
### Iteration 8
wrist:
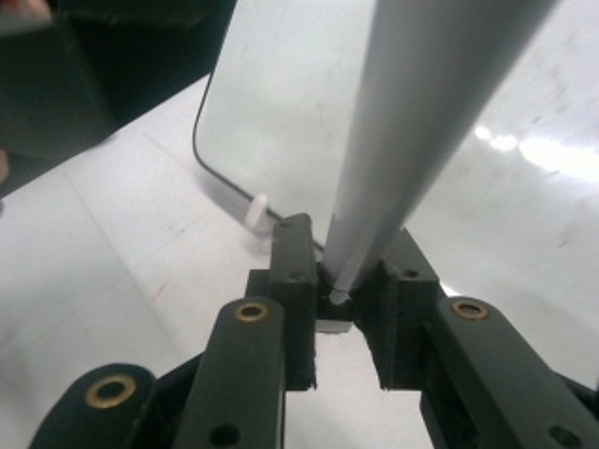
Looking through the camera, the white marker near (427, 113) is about four centimetres away.
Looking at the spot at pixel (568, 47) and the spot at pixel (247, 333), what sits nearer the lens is the spot at pixel (247, 333).
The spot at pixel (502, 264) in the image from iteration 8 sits fifteen centimetres from the camera.
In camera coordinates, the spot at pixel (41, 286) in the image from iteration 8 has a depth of thirty-two centimetres.

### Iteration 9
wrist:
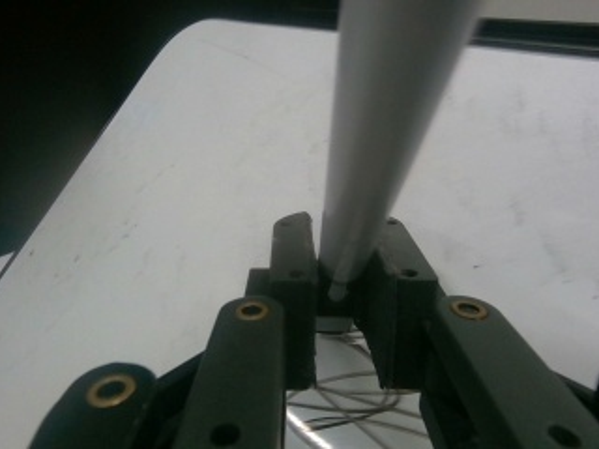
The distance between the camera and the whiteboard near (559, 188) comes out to eleven centimetres.
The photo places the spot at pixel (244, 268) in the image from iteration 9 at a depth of fifteen centimetres.
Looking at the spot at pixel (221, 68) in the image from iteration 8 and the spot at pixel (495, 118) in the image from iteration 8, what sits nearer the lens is the spot at pixel (495, 118) in the image from iteration 8.
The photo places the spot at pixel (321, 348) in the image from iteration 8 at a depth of twenty-one centimetres.
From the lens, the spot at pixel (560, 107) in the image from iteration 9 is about twelve centimetres away.
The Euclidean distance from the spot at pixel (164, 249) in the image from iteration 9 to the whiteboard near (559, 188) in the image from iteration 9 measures fourteen centimetres.
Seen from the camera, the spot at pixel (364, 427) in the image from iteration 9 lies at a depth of nine centimetres.
